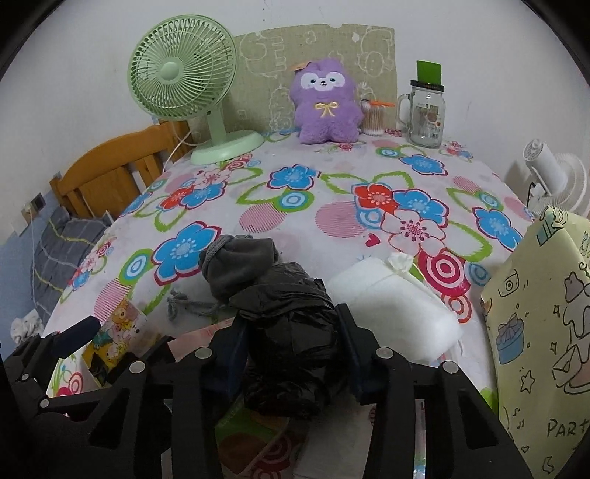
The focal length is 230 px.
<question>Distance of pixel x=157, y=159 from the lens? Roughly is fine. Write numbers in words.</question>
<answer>fifty-eight centimetres</answer>
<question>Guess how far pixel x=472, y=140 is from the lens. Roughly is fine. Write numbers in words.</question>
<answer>forty-four centimetres</answer>
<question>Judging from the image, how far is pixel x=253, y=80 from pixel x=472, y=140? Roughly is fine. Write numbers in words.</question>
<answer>sixty-two centimetres</answer>
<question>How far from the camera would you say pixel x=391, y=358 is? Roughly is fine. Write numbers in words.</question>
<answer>seven centimetres</answer>
